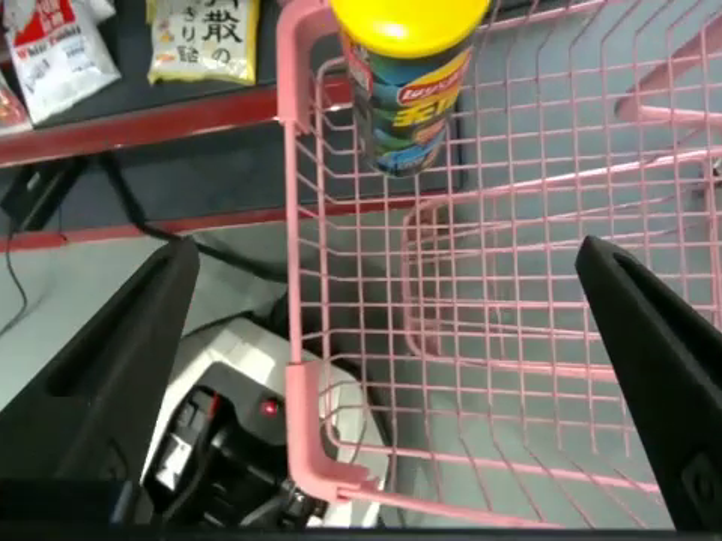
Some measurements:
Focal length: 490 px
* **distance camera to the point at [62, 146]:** 0.64 m
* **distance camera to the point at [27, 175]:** 1.08 m
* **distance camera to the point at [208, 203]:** 1.01 m
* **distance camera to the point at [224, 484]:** 0.87 m
